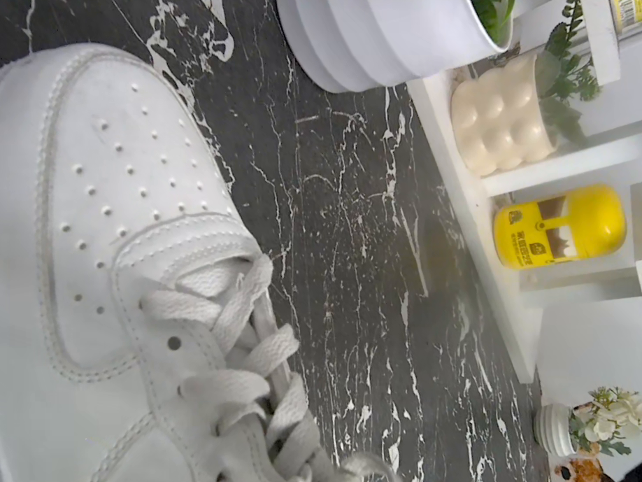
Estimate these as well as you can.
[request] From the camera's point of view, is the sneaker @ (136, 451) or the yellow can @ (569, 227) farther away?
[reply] the yellow can
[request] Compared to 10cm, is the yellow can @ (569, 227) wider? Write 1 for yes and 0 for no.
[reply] 0
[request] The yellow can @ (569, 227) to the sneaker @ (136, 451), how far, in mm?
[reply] 495mm
